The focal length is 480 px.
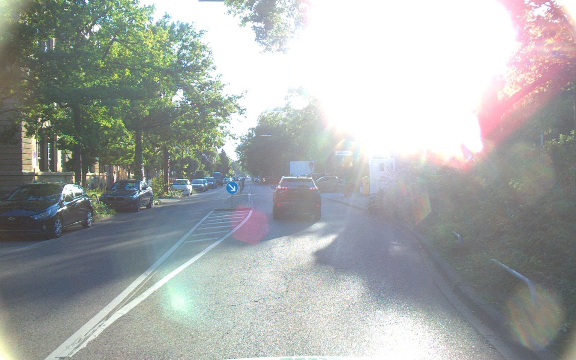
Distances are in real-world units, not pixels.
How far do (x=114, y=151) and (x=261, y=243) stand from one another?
1396 inches

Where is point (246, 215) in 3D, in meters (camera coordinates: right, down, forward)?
(-1.85, 1.45, 19.23)

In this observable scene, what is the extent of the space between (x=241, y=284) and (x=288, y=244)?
4.27m

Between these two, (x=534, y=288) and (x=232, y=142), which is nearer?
(x=534, y=288)

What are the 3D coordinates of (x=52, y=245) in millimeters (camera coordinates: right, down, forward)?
(-5852, 1588, 11812)

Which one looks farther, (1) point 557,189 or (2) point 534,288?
(1) point 557,189

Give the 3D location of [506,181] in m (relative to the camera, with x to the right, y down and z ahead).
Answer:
(4.50, 0.09, 10.20)

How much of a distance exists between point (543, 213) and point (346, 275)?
3111mm

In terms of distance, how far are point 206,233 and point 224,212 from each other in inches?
305

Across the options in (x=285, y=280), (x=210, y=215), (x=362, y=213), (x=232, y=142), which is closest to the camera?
(x=285, y=280)

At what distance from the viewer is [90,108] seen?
1941 cm

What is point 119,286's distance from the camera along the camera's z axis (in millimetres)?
6956

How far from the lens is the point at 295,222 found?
16.4 meters

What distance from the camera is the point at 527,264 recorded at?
6.97m

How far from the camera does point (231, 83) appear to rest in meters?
42.4

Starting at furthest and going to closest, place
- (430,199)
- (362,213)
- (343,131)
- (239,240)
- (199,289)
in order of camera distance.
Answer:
(343,131), (362,213), (430,199), (239,240), (199,289)

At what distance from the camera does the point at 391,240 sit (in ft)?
38.9

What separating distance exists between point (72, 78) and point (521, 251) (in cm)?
1506

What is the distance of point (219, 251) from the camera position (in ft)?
33.0

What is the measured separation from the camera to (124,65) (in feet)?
69.8

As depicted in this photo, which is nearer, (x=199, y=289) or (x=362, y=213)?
(x=199, y=289)

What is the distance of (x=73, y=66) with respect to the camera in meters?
16.5

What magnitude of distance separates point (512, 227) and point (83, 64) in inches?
554
